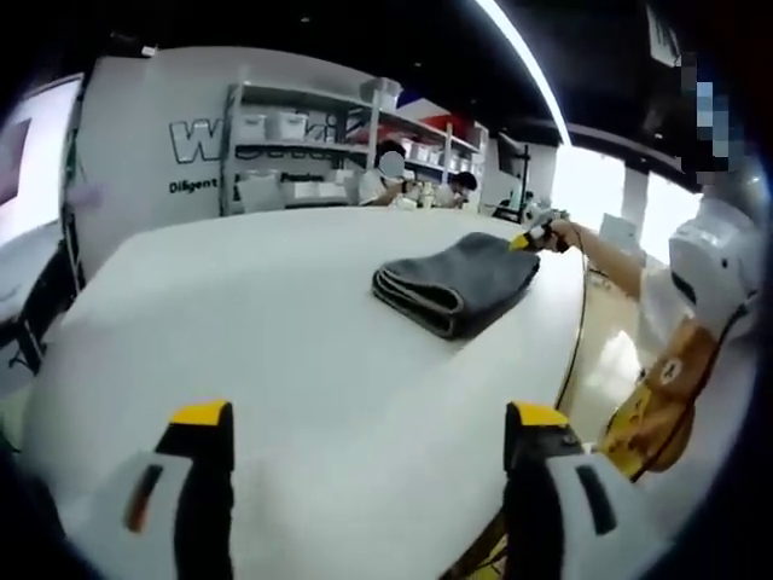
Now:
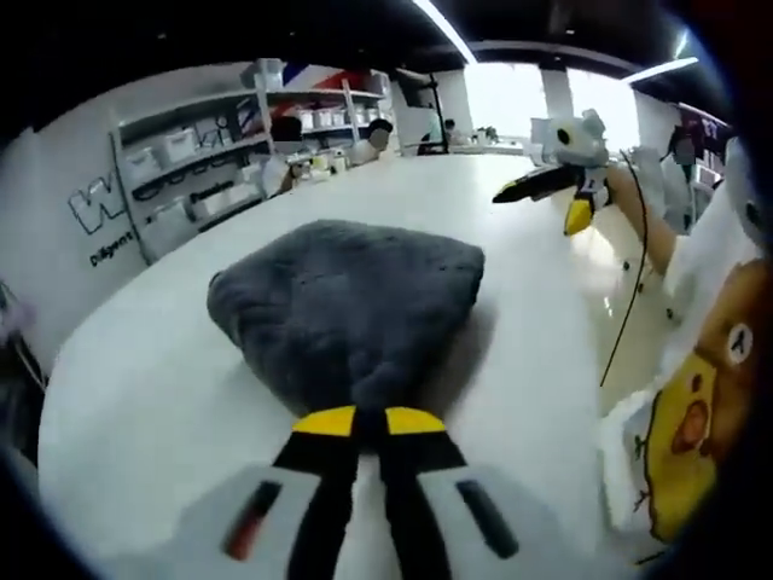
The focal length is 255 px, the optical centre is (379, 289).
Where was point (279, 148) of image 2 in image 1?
[382, 166]
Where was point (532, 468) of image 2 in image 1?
[524, 372]
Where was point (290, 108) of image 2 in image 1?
[394, 132]
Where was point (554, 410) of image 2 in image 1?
[540, 358]
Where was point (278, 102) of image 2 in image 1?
[386, 122]
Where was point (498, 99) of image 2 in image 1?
[580, 186]
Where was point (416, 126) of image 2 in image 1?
[499, 189]
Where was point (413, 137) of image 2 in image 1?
[494, 198]
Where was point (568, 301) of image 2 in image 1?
[564, 326]
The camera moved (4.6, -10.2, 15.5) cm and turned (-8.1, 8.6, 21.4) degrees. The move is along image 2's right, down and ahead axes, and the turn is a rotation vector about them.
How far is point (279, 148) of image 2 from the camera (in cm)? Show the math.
Match in image 1: (382, 166)
Lens distortion: too large to triangulate
Depth by eye ≈ 150.1 cm
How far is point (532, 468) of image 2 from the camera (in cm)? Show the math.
Match in image 1: (524, 372)
Lens distortion: too large to triangulate
Depth by eye ≈ 9.6 cm
